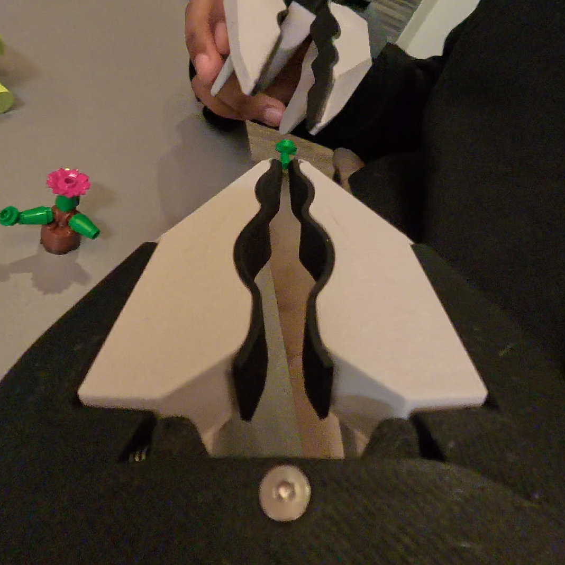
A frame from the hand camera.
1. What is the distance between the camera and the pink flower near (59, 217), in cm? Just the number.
17.3
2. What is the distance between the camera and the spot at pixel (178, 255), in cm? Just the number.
9.2
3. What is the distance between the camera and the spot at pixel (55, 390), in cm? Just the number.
7.0
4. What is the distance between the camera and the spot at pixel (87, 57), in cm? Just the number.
27.1
